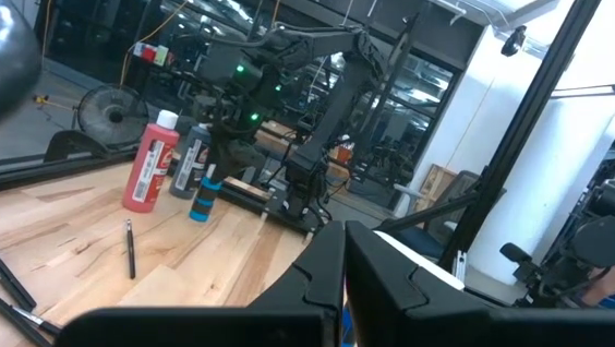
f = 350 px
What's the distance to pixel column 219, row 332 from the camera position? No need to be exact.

Around 3 cm.

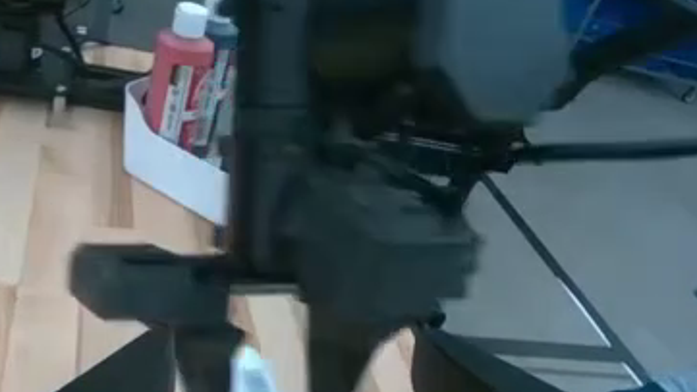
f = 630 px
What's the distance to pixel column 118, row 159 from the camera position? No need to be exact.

Around 61 cm.

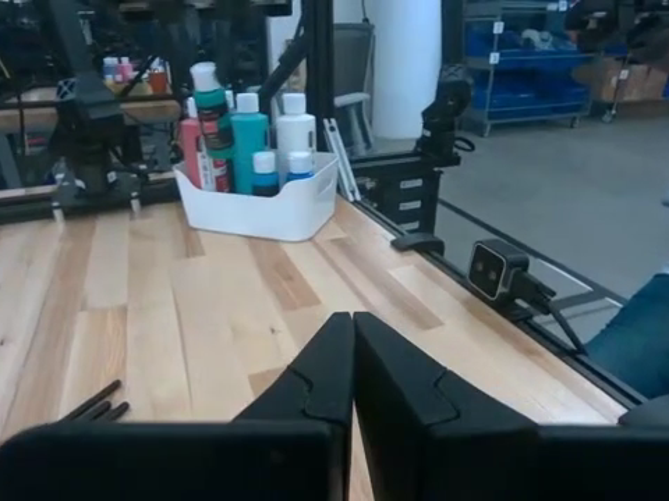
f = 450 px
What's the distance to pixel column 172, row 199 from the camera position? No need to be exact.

Around 71 cm.

